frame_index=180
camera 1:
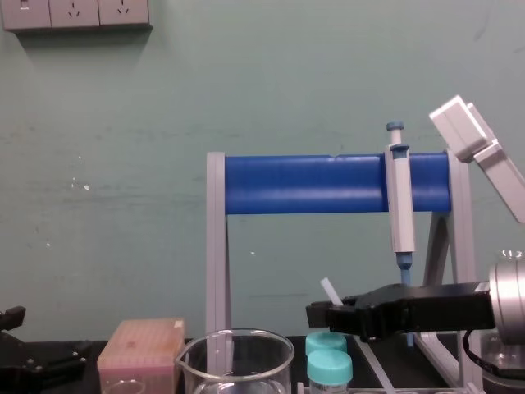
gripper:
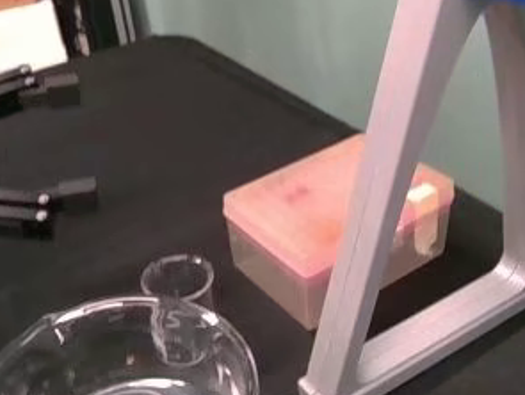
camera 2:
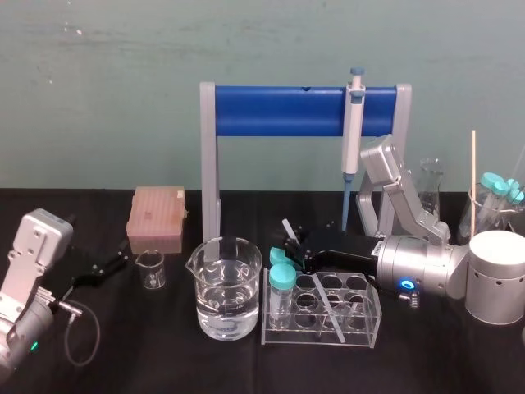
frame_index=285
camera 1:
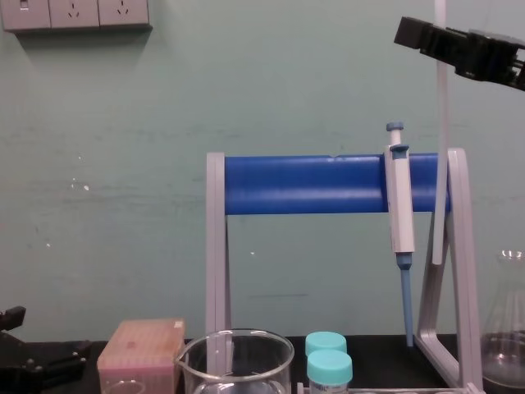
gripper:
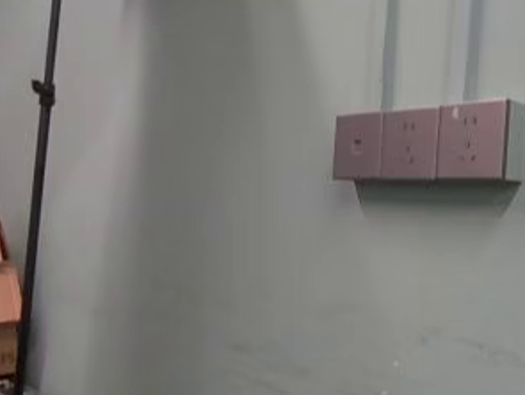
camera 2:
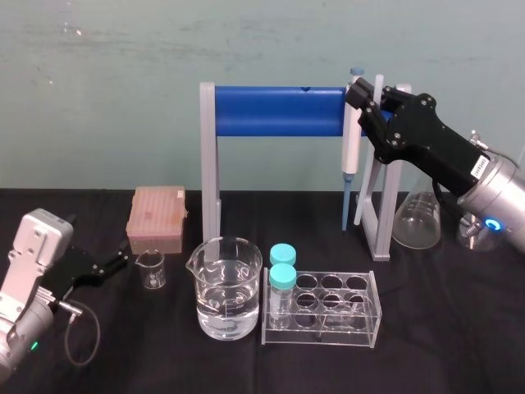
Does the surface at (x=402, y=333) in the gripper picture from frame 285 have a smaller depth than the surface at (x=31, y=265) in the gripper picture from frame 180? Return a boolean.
false
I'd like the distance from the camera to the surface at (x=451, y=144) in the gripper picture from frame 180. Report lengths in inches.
35.8 inches
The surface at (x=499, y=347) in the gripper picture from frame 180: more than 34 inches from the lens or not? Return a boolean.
false
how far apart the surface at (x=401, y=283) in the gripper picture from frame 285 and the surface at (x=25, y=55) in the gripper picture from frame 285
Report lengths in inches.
64.6 inches
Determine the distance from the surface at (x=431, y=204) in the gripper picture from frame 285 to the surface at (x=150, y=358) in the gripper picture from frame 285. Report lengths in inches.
28.9 inches
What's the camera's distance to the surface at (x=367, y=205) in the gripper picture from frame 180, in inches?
11.6 inches
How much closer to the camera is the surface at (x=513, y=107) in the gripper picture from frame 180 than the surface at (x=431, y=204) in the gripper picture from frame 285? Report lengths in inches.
20.7 inches
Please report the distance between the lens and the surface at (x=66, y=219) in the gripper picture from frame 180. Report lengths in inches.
20.0 inches
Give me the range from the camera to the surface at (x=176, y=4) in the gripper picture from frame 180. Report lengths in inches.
57.4 inches
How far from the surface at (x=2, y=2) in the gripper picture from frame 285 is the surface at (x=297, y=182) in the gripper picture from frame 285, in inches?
68.1 inches
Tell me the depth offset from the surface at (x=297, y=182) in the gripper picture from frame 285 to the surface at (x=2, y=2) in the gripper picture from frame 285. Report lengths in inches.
51.2 inches
